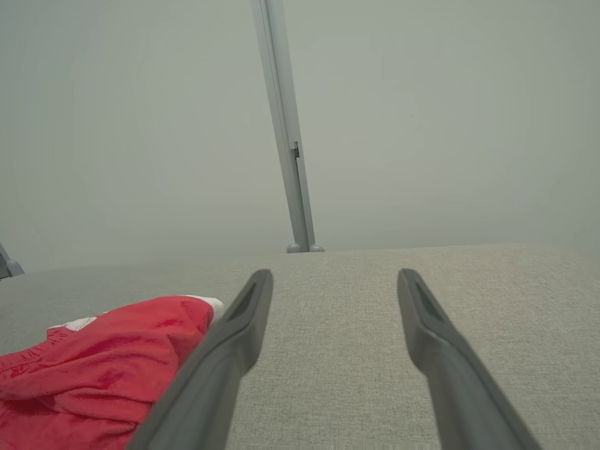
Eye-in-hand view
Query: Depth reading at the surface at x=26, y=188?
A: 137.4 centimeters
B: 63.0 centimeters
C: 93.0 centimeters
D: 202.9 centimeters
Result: C
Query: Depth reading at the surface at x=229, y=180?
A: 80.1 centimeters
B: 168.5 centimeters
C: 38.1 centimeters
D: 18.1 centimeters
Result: A
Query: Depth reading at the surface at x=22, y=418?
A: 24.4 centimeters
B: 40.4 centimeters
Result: A
